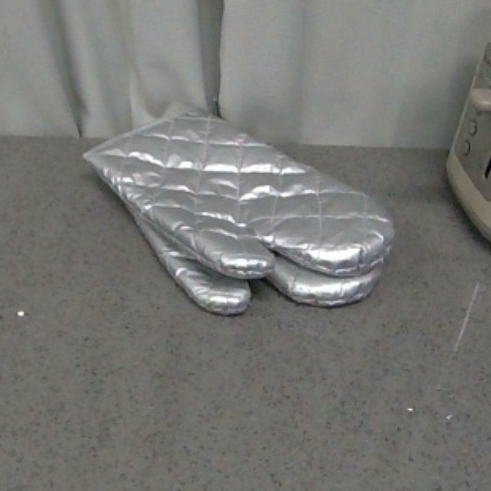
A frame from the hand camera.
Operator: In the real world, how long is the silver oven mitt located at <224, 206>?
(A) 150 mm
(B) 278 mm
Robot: (B)
